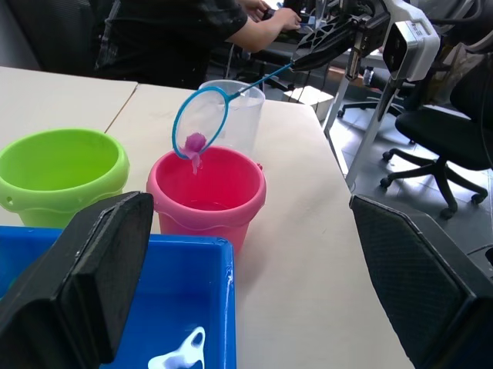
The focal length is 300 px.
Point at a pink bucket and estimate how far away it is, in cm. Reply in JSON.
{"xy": [216, 201], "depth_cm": 36.3}
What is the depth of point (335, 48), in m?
0.302
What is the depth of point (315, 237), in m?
0.378
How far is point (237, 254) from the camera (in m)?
0.334
